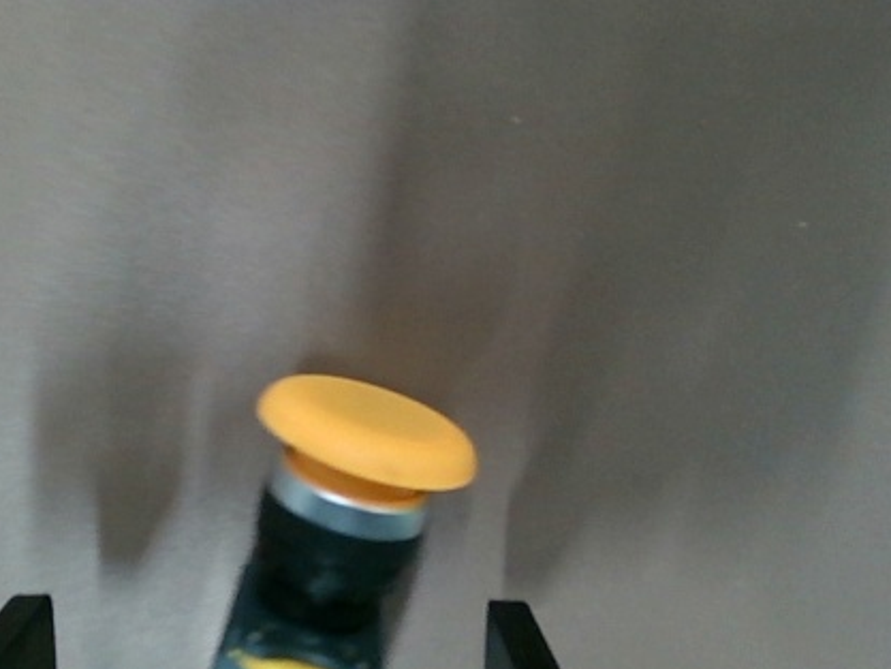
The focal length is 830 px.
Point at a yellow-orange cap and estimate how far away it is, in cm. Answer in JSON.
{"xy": [362, 430], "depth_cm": 13.6}
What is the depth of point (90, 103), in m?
0.16
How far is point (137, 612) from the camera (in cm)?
17.4
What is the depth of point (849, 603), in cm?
16.6
